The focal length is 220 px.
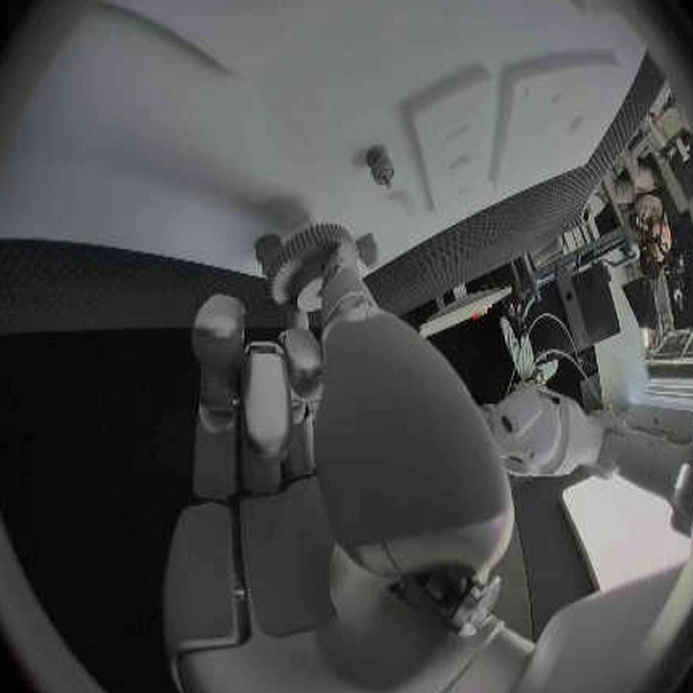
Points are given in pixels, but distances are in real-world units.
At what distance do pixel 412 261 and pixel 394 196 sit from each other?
0.542 ft

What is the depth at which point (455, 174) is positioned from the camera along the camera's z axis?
139mm

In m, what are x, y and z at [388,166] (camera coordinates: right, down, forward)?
(0.024, -0.085, 0.108)

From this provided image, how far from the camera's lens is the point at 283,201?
124mm

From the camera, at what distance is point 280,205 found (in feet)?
0.414

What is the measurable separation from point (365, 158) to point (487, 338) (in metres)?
2.824

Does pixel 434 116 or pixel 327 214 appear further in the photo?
pixel 327 214

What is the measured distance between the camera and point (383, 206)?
0.164 metres

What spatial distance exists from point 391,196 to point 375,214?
2.0 centimetres

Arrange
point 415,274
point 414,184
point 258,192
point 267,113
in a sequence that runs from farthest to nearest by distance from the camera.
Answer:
point 415,274
point 414,184
point 258,192
point 267,113

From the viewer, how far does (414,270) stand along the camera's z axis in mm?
349

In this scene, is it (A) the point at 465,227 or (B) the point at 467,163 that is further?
(A) the point at 465,227

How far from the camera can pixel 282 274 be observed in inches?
4.62

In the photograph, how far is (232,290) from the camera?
0.651 ft

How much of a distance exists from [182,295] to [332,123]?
17.3 centimetres

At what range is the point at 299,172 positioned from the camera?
0.109 metres

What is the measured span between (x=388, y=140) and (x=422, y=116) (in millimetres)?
23

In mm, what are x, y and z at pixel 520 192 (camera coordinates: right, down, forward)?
(210, -150, 185)

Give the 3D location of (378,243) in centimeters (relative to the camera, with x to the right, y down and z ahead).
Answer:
(3.5, -8.9, 22.0)

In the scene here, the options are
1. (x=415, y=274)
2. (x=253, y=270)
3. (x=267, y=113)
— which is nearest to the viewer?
(x=267, y=113)

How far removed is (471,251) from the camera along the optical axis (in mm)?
346

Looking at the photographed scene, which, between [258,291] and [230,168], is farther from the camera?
[258,291]
